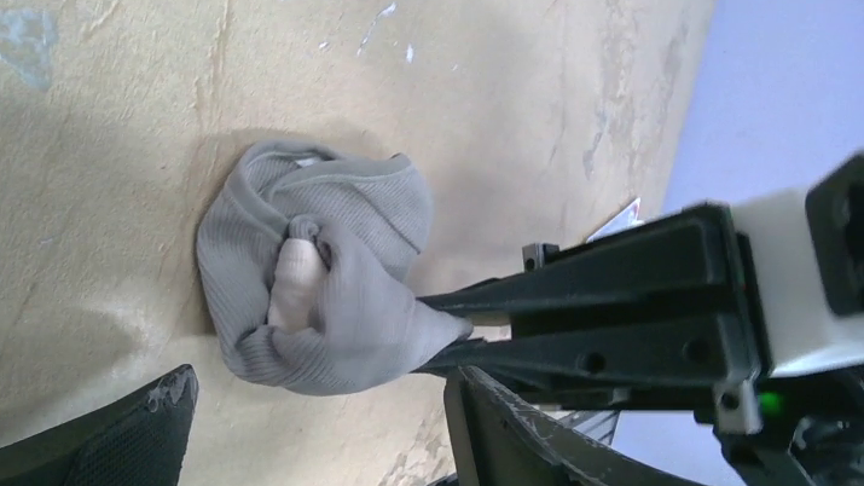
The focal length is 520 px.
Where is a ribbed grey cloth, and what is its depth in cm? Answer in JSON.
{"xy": [314, 194], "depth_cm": 18.3}
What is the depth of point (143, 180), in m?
0.15
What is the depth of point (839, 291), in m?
0.15
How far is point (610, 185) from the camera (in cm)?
49.8
